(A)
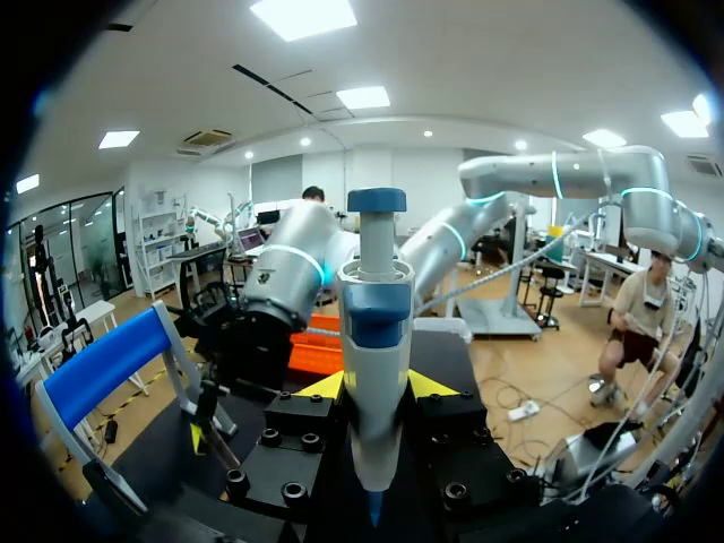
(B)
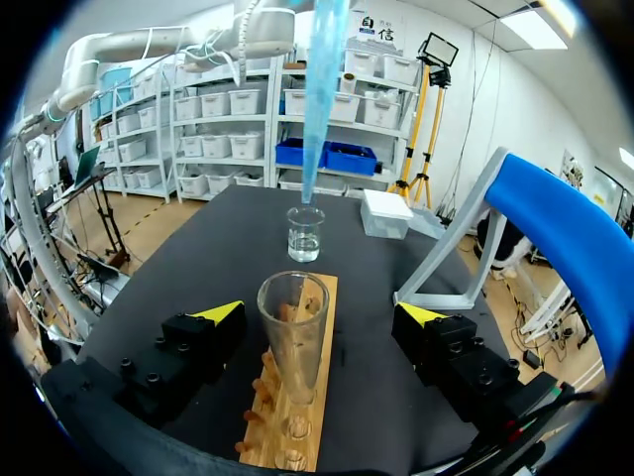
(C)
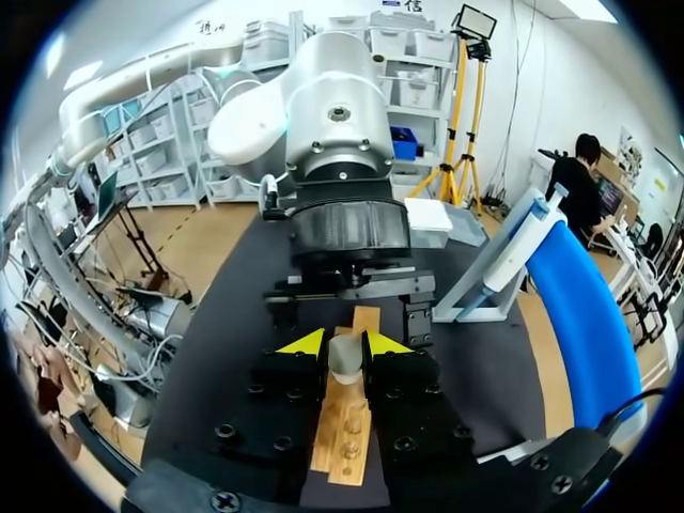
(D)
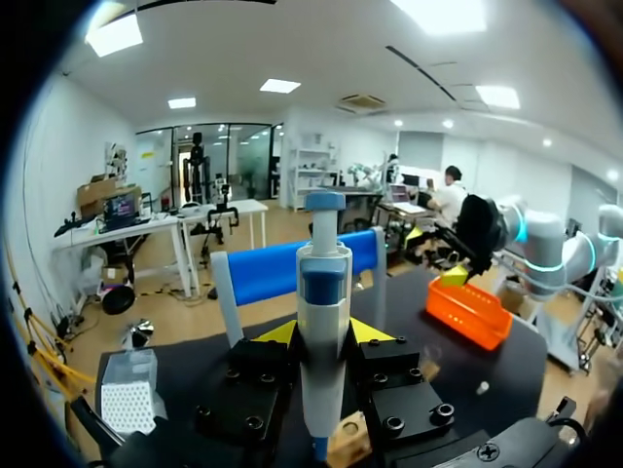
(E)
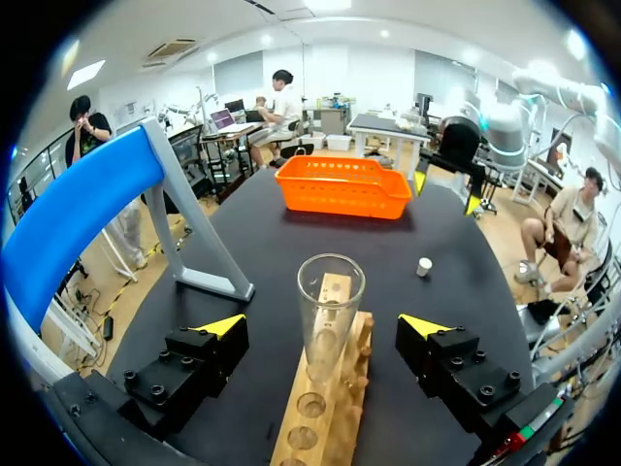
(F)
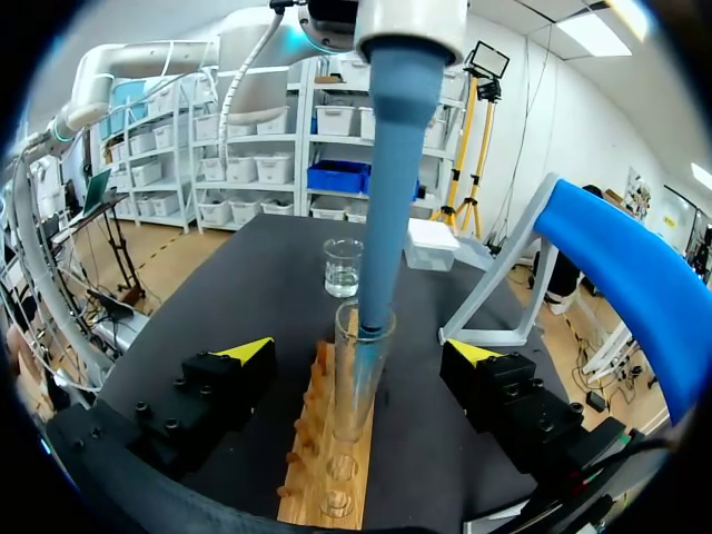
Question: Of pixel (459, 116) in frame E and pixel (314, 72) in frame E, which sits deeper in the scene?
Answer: pixel (314, 72) in frame E

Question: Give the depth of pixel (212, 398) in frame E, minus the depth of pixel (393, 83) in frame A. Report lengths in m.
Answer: -1.85 m

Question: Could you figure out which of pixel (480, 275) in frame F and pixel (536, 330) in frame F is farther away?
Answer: pixel (480, 275) in frame F

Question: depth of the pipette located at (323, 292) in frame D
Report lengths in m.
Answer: around 0.08 m

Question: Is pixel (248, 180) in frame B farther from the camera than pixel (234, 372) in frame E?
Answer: yes

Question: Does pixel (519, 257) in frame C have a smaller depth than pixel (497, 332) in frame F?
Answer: yes

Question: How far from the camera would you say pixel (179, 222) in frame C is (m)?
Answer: around 2.06 m

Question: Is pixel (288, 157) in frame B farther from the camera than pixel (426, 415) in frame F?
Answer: yes

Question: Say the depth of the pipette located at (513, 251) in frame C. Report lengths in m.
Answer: around 0.19 m

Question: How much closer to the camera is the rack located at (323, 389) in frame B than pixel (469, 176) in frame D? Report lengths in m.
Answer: 3.87 m

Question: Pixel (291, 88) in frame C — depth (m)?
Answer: around 0.18 m

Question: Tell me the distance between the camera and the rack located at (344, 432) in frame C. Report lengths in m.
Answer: around 0.18 m

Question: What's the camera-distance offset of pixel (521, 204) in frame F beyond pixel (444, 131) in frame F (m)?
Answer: around 0.32 m

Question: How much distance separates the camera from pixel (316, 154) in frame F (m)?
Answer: around 2.00 m

